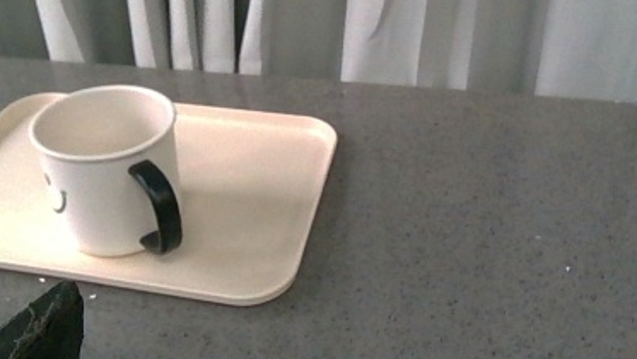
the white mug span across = 8.2 cm
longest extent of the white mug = 12.0 cm
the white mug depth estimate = 49.5 cm
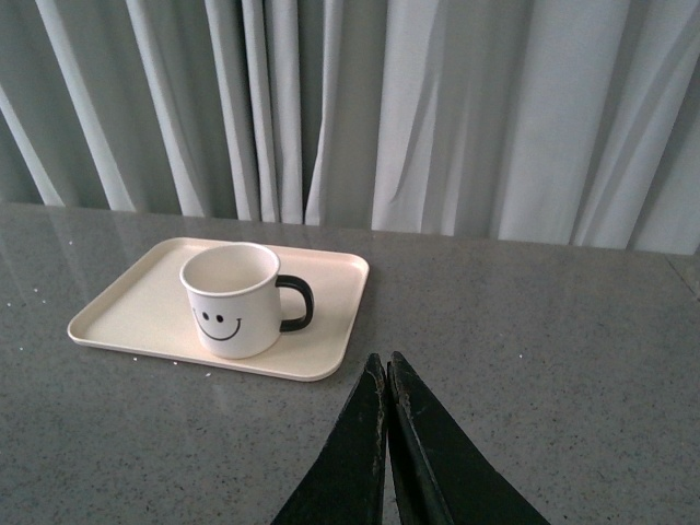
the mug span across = 10.9 cm
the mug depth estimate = 47.9 cm
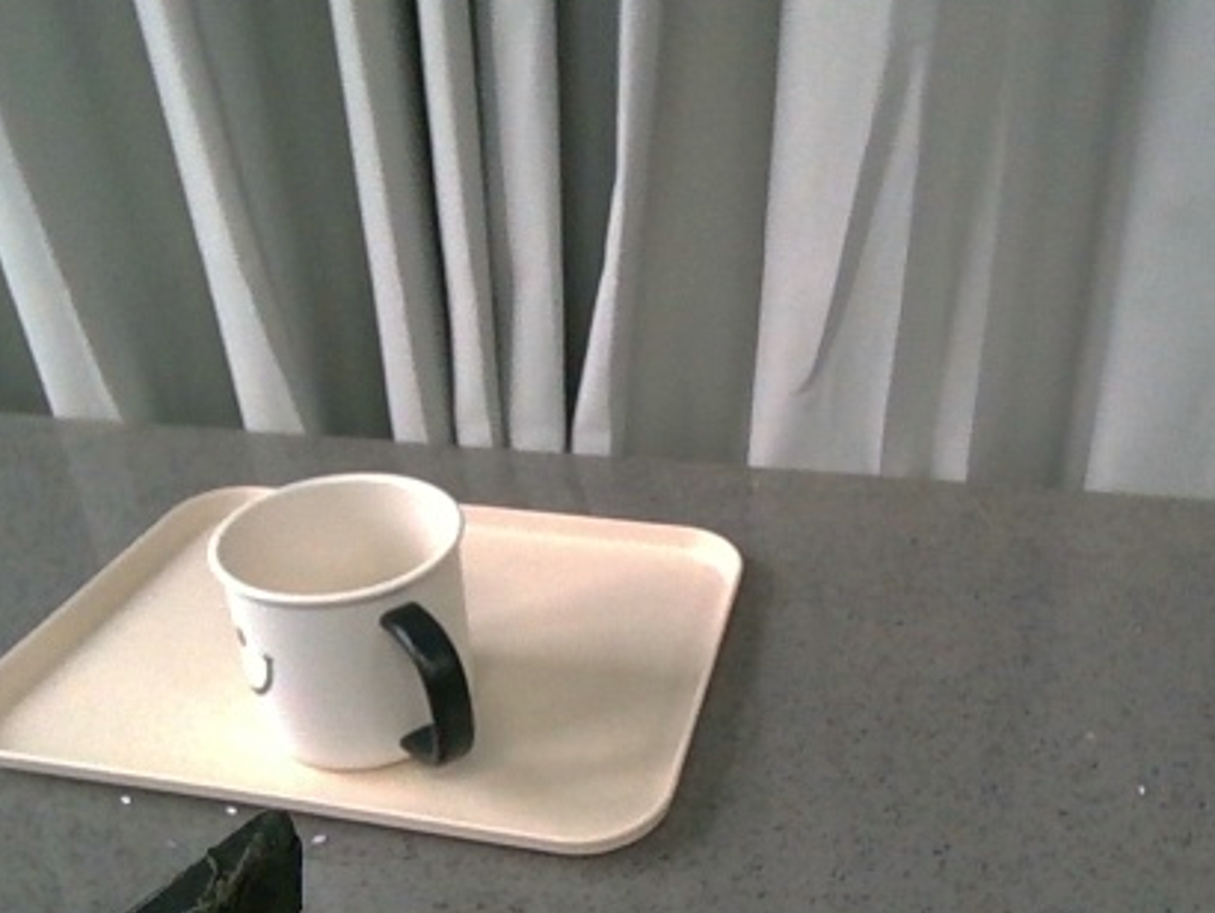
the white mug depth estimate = 42.9 cm
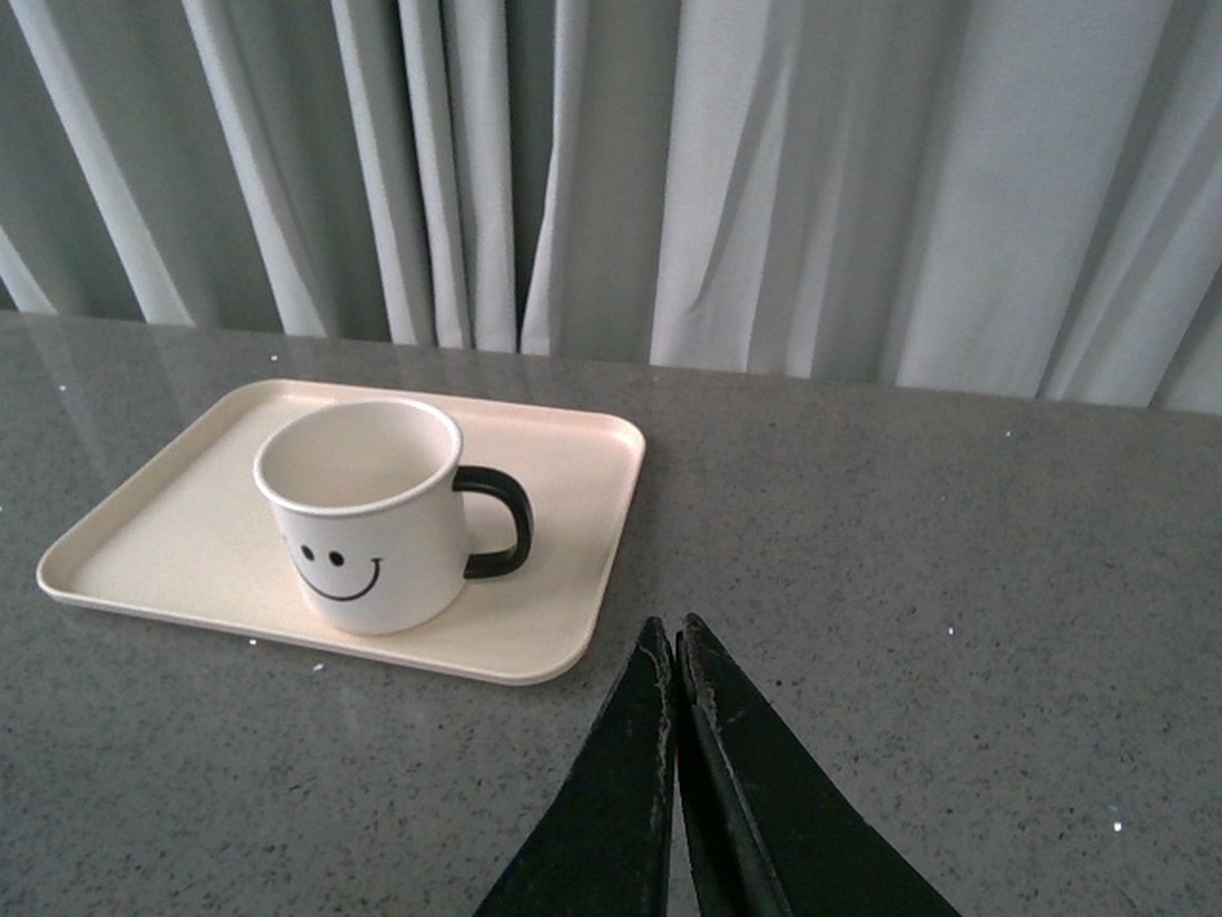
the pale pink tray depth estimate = 43.4 cm
